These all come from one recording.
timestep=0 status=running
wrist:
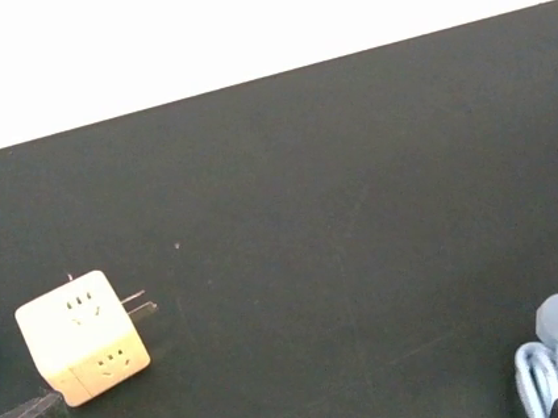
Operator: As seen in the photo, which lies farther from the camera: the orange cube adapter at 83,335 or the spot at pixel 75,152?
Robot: The spot at pixel 75,152 is further away.
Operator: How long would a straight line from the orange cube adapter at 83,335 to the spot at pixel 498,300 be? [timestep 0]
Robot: About 28.8 cm apart.
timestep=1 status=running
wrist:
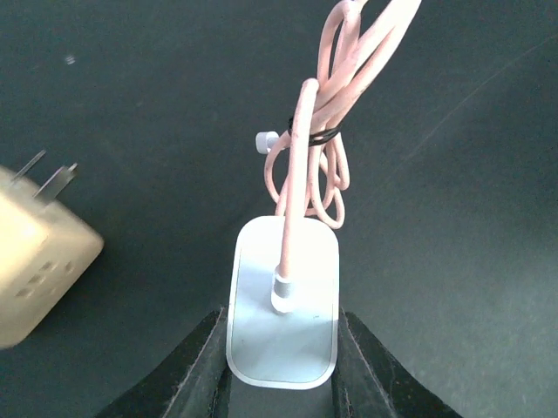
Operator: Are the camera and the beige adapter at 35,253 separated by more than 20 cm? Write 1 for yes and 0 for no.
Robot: 0
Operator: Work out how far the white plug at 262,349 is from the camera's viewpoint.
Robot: The camera is 8.4 cm from the white plug at 262,349.
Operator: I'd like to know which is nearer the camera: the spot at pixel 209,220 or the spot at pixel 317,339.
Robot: That's the spot at pixel 317,339.
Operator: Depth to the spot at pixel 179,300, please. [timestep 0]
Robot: About 38.8 cm from the camera.
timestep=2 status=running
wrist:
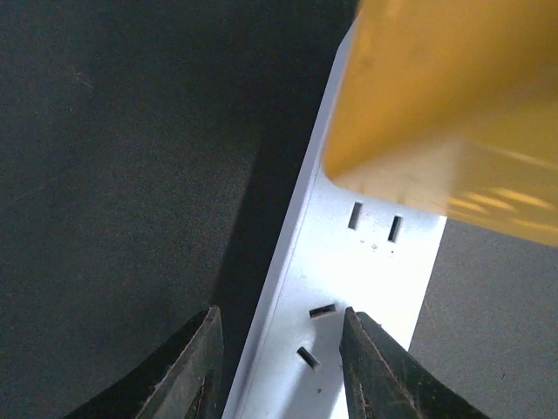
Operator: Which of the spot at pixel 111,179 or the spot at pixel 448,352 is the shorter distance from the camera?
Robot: The spot at pixel 111,179 is nearer the lens.
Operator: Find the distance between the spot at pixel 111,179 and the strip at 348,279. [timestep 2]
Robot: Roughly 8.0 cm in a straight line.
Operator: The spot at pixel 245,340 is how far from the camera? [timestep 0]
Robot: About 36.0 cm from the camera.
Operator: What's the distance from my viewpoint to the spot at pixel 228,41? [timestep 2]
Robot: I'd estimate 11.5 cm.
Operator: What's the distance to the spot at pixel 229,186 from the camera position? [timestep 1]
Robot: That's 17.8 cm.
